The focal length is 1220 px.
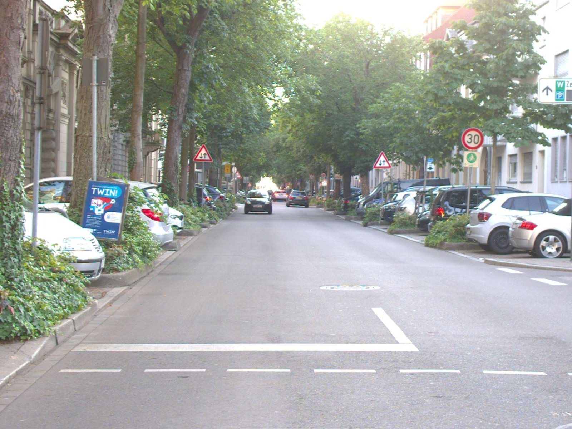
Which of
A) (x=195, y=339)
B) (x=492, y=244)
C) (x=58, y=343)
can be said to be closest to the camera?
(x=58, y=343)

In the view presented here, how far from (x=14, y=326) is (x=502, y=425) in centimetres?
483

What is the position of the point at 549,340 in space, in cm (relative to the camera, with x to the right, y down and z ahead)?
(260, 124, 1208)

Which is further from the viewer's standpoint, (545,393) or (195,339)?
(195,339)

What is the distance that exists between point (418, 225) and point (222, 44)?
31.7 ft

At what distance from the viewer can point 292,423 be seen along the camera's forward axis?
7.87m

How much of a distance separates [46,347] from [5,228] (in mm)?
1692

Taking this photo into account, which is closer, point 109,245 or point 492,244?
point 109,245

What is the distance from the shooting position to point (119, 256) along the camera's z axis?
17990 mm

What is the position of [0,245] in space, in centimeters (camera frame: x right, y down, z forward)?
(-278, 30, 1196)

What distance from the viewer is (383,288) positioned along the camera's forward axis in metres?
17.5

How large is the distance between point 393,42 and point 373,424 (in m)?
58.4

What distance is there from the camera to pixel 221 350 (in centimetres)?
1118

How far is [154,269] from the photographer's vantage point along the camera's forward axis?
19.5 meters

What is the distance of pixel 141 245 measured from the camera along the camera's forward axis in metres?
18.9

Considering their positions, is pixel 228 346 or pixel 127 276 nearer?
pixel 228 346

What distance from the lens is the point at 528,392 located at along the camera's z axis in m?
9.13

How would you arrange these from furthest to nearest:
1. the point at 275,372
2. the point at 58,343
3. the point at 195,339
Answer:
the point at 195,339
the point at 58,343
the point at 275,372

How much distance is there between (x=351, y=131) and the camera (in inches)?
2618

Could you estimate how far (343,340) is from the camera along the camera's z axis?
38.9ft

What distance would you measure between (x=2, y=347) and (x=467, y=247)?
21030 millimetres

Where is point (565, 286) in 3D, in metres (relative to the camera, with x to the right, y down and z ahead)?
(4.16, 1.06, 18.19)

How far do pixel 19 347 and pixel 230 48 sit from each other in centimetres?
3427
